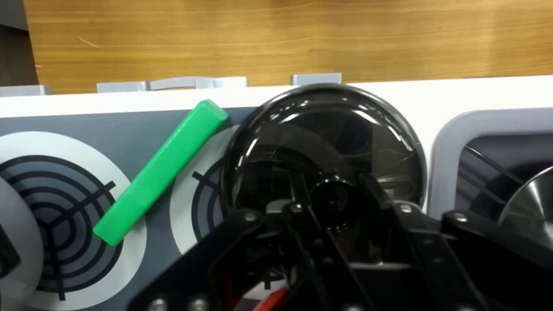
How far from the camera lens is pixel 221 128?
7.31 inches

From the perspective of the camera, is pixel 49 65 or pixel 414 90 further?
pixel 49 65

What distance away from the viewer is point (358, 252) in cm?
18.4

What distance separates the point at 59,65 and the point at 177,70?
246 millimetres

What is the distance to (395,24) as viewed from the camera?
66.9 cm

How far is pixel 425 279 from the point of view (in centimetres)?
8.2

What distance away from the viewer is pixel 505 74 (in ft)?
2.299

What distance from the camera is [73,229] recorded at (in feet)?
0.652

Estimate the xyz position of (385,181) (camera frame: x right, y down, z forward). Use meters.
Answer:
(0.062, 0.014, 0.180)

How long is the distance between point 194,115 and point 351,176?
0.092 meters

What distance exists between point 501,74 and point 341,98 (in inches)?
28.11

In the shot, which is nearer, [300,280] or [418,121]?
[300,280]

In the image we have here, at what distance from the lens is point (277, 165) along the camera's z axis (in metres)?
0.177

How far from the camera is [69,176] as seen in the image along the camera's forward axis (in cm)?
18.9

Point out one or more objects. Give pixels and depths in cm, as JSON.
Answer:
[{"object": "round knob", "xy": [331, 201], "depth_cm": 17.2}, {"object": "shiny black lid", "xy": [277, 130], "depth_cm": 17.6}]

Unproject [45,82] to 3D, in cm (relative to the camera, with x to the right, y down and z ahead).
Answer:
(-49.4, -15.9, 67.8)

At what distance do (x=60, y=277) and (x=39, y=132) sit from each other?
0.318 feet

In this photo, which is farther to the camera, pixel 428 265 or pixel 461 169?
pixel 461 169
